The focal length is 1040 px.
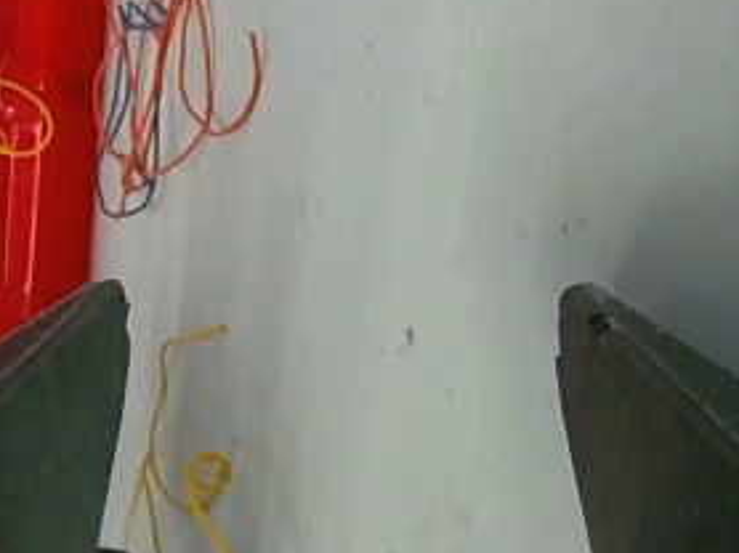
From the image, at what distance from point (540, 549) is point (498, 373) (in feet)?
0.098

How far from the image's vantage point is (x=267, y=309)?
0.295 meters

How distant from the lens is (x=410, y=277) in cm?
21.4

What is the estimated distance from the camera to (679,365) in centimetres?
10.9

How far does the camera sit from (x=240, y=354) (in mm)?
318

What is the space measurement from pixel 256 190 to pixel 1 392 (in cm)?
20.8

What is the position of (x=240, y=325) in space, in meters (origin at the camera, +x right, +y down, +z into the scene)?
(-0.039, 0.015, 0.319)

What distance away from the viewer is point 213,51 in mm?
348

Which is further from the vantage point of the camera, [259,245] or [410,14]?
[259,245]

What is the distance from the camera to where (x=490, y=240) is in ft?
0.610

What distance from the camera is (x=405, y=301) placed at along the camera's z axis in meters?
0.216

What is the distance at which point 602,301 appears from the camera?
132 millimetres

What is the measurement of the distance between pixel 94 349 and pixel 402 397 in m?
0.099

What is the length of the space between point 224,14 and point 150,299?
0.463 feet

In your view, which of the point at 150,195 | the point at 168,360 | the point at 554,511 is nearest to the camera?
the point at 554,511

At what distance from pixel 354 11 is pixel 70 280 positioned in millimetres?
360

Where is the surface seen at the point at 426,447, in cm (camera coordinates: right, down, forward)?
(1.1, 3.3, 20.7)

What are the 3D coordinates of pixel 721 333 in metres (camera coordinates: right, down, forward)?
(0.045, 0.007, 0.134)

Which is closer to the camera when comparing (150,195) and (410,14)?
(410,14)

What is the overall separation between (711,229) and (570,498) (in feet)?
0.168

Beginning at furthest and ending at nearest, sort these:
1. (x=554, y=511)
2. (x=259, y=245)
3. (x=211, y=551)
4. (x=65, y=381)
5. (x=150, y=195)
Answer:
(x=150, y=195)
(x=211, y=551)
(x=259, y=245)
(x=554, y=511)
(x=65, y=381)

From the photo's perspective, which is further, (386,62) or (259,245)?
(259,245)

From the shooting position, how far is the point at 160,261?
0.414 m
